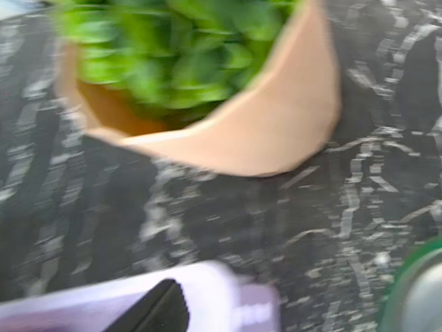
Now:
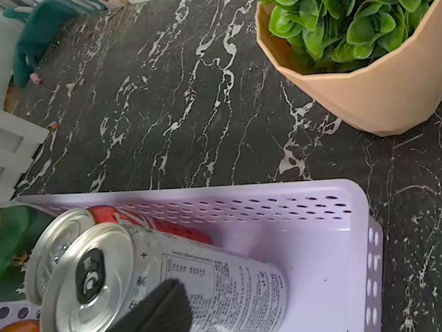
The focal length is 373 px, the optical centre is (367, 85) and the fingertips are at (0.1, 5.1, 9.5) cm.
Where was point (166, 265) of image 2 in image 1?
out of view
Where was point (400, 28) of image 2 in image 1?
[257, 59]
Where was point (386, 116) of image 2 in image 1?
[263, 158]
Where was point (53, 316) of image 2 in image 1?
out of view
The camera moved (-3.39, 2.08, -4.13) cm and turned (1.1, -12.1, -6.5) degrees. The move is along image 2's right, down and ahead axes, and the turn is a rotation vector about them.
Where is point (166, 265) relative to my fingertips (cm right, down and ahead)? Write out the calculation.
Same point in image 1: out of view, so can't triangulate
Depth by eye ≈ 19.3 cm
Right of the camera ≈ -10.4 cm
Down from the camera ≈ 8.7 cm
Offset = (right, down, depth) − fingertips = (-10.4, 8.7, 19.3) − (0.1, 5.1, 9.5) = (-10.5, 3.6, 9.8) cm
Between the fingers? no
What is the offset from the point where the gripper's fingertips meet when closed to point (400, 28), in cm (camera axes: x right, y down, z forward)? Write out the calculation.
Same point in image 1: (257, 59)
Lens distortion: small
With the camera's turn undone = (257, 59) rotated by (-1.1, 12.1, 6.5) degrees = (342, 60)
Disparity in x = 342 − 400 = -58 px
Pixels from centre = 342 − 367 = -25 px
Depth = (focal length × move right − pixels from centre × move ahead) / disparity = (373 × (-3.39) − (-25) × (-4.13)) / (-58) = (-1264.47 − 103.25) / (-58) = -1367.72 / (-58) = 23.6 cm
Right of the camera ≈ 2.1 cm
Down from the camera ≈ -3.3 cm
Offset = (right, down, depth) − fingertips = (2.1, -3.3, 23.6) − (0.1, 5.1, 9.5) = (2.0, -8.4, 14.1) cm
Between the fingers? no
